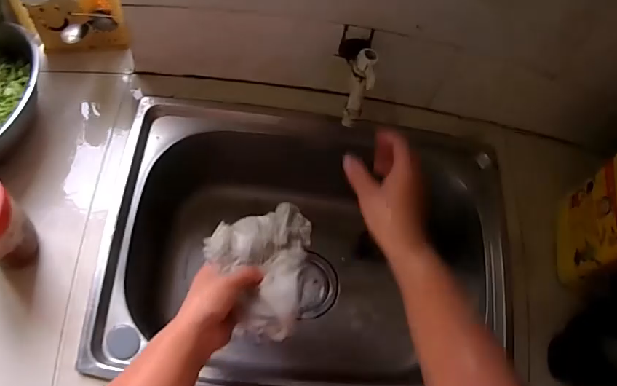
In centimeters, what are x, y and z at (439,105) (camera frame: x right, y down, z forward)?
(20.2, -13.3, 65.6)

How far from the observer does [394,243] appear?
0.369 m

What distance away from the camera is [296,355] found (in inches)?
24.98

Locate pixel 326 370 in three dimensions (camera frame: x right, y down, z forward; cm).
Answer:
(3.2, 25.7, 61.9)

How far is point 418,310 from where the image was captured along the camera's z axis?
345mm

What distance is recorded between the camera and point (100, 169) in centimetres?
53.7

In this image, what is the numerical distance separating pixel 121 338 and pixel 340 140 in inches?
17.03

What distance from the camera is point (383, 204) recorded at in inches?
15.56

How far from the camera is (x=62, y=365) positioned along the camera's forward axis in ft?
1.375

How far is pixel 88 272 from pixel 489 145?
1.997 feet

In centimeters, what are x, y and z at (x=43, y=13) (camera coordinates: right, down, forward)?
(-37.5, -27.3, 53.2)

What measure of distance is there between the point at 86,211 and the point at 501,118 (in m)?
0.629

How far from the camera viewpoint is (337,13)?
1.680 ft

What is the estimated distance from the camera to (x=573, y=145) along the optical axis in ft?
2.422

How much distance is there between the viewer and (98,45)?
2.005 feet
